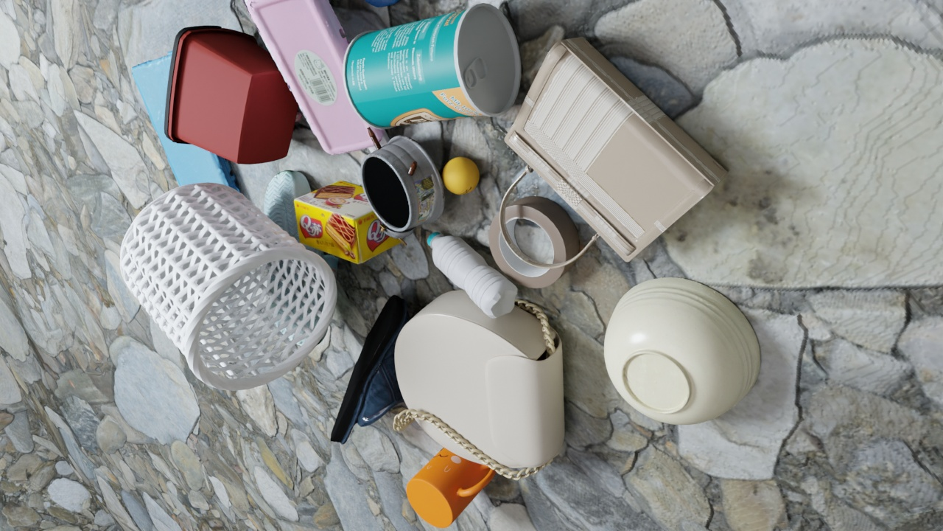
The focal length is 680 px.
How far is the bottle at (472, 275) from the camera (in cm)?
76.2
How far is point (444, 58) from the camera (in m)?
0.61
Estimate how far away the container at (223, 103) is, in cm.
84.2
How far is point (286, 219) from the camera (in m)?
0.89
